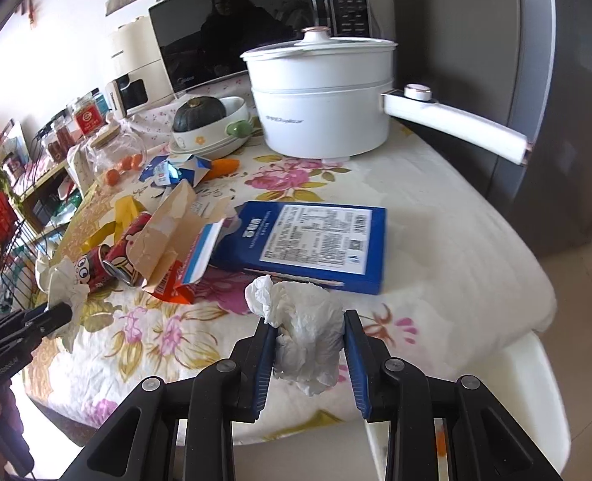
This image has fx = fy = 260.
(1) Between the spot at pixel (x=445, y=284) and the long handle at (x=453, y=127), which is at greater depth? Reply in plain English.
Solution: The long handle at (x=453, y=127).
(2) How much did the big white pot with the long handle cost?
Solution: Can't tell from the photo.
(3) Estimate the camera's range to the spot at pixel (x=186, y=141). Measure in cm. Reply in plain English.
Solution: Roughly 39.3 cm.
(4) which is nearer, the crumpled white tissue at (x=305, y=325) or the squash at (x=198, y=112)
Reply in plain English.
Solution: It's the crumpled white tissue.
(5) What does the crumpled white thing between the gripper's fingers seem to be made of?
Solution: It seems to be made of thin, soft paper, like a tissue.
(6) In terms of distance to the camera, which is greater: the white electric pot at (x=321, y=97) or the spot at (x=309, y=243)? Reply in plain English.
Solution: The white electric pot is deeper.
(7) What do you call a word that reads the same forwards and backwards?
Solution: A palindrome
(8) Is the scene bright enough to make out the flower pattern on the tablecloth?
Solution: Yes, the scene is well lit and the flower pattern shows clearly.
